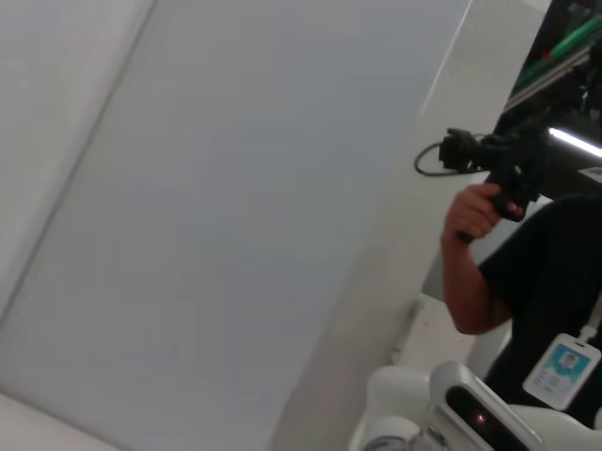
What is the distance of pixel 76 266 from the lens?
73.1 centimetres

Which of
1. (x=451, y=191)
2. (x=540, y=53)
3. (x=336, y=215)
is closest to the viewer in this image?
(x=336, y=215)

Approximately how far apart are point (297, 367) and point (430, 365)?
94.3cm

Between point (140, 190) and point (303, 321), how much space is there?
0.266 m

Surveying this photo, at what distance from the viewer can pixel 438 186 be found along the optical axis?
5.042ft

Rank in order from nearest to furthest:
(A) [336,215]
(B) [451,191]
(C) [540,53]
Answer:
(A) [336,215], (B) [451,191], (C) [540,53]

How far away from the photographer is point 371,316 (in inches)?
59.55

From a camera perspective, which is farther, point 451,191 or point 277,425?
point 451,191

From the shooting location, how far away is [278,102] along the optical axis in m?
0.729

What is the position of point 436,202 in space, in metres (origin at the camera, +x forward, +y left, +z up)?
(1.538, -0.381, 0.069)

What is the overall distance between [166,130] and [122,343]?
277 millimetres

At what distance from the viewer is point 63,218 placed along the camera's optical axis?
2.398ft

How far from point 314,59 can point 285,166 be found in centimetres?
14.1

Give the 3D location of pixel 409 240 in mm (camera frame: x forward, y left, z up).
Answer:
(1526, -306, -32)

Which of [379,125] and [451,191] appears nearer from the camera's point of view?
[379,125]

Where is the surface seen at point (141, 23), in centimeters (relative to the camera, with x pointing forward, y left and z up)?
(73.4, 19.4, 26.1)

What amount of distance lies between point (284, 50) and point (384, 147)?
17.7cm

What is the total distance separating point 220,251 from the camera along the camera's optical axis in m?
0.729

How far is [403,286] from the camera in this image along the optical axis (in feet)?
5.020

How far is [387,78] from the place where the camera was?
28.71 inches

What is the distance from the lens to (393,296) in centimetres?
152.7

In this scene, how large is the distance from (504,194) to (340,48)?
0.295 metres
